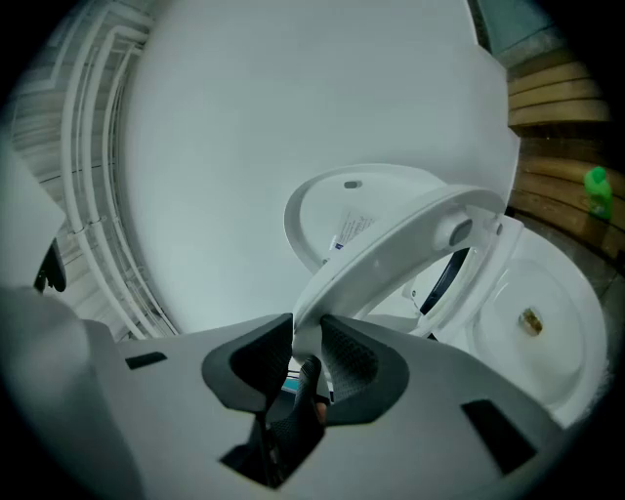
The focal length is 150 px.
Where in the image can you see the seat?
(400, 244)

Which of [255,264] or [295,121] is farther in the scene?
[255,264]

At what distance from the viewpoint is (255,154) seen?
453 mm

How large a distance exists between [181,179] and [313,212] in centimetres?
71.6

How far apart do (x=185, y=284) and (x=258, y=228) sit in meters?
0.932

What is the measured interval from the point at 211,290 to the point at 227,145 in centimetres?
83.6

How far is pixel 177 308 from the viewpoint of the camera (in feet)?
4.054

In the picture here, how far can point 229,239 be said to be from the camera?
631mm

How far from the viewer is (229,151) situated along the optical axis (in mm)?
470

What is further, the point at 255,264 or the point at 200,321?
the point at 200,321

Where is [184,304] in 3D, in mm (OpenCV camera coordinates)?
(-1193, 550, 1110)

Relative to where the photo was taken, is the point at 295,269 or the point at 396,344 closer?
the point at 396,344

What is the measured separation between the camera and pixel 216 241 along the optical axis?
25.95 inches

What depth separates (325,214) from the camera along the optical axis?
1.515ft

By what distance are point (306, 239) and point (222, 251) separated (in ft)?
1.483

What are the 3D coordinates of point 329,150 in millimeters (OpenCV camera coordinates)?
(62, -289, 398)

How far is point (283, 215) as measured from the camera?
0.485m

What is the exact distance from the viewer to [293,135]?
0.400 m

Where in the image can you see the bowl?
(547, 303)
